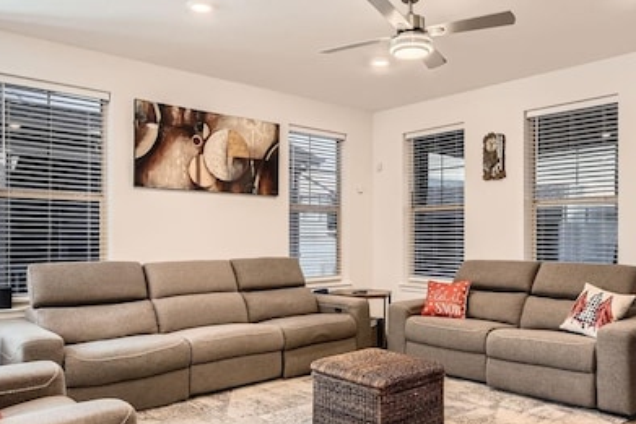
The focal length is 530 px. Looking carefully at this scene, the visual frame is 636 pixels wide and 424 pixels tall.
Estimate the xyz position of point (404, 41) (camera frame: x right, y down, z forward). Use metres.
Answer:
(0.50, -0.97, 3.05)

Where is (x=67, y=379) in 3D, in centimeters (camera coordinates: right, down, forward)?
(-154, 104, 331)

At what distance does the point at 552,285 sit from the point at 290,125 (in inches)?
123

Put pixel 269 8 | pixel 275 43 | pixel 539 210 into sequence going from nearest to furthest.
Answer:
1. pixel 269 8
2. pixel 275 43
3. pixel 539 210

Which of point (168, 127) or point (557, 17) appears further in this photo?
point (168, 127)

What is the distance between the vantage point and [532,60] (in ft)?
14.8

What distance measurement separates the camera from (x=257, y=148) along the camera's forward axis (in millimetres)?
5486

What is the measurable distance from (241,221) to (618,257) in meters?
3.50

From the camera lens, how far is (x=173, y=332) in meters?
4.20

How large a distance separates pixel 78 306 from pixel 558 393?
357cm

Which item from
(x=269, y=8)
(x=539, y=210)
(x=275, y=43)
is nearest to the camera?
(x=269, y=8)

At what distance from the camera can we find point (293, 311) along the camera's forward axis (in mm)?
4952

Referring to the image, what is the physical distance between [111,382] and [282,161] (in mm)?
2944

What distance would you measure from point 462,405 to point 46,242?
348 centimetres

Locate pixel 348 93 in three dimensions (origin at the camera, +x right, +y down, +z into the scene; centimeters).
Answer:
(34, -126, 570)

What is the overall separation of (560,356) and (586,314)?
1.58ft

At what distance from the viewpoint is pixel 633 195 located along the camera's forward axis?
4.27 m

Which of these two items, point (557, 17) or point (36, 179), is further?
point (36, 179)

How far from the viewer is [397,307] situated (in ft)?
16.0

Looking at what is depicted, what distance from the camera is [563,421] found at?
3273 millimetres

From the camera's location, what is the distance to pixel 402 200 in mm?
6211

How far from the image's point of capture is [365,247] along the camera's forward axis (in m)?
6.42

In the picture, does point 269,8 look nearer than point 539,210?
Yes
